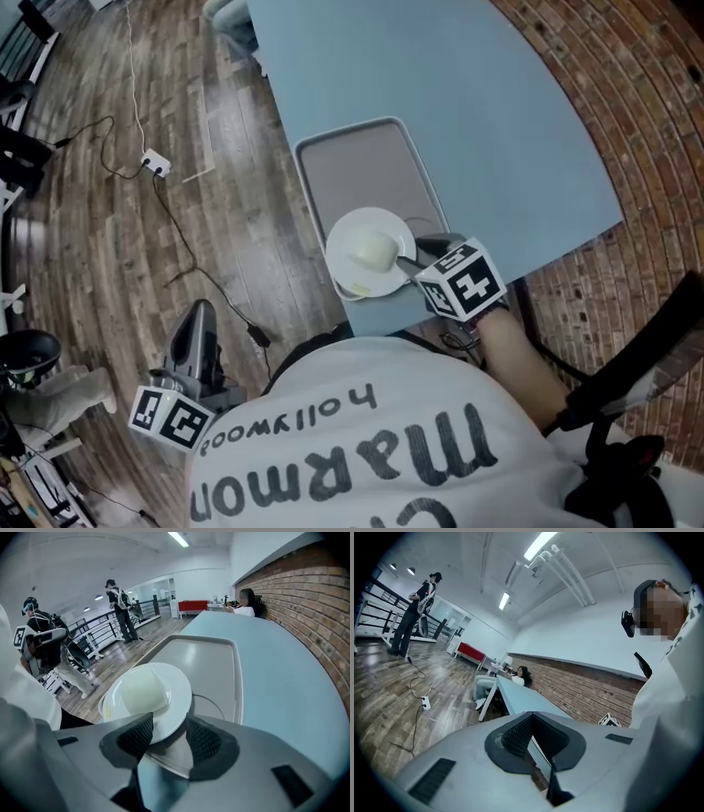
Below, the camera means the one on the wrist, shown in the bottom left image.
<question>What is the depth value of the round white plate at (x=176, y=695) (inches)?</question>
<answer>about 4.8 in</answer>
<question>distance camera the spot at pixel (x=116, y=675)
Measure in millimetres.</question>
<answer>about 1417 mm</answer>
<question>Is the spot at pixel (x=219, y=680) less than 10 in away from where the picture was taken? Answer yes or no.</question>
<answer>yes</answer>
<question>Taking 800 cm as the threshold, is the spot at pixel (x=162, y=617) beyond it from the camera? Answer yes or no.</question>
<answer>no</answer>
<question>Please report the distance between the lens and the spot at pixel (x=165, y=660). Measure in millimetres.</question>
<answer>about 237 mm</answer>
